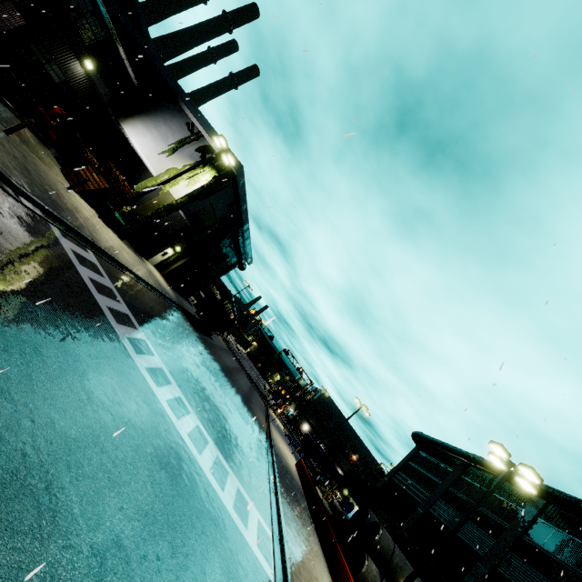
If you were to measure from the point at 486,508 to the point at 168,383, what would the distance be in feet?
89.6

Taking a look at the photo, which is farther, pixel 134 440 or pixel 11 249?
pixel 11 249

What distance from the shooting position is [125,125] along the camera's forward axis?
23.7 metres

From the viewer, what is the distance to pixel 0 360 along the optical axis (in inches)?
190

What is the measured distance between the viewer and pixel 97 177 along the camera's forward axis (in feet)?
63.2

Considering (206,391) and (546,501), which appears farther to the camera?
(546,501)

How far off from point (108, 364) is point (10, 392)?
12.0ft

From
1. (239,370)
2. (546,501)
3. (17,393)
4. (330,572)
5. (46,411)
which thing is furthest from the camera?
(239,370)

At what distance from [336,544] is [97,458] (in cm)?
1649

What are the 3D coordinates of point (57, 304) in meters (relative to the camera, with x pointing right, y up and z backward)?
(-6.19, -0.35, -7.72)

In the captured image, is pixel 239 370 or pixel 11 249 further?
pixel 239 370

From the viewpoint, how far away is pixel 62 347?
6.65m

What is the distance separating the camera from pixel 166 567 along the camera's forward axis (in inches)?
207

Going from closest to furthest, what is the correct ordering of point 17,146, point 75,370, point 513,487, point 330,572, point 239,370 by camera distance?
point 75,370, point 17,146, point 330,572, point 513,487, point 239,370

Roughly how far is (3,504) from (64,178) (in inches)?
792

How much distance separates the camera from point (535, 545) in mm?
18750

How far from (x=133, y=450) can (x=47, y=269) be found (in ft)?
19.0

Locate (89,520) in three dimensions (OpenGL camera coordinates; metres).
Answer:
(-3.07, -3.50, -4.44)

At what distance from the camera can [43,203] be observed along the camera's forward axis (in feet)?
35.5

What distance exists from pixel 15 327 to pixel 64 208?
387 inches

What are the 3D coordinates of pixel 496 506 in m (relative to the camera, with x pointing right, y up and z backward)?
(16.14, -17.00, -22.91)

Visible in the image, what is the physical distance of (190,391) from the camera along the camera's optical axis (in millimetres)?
13883

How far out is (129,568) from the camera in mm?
4539
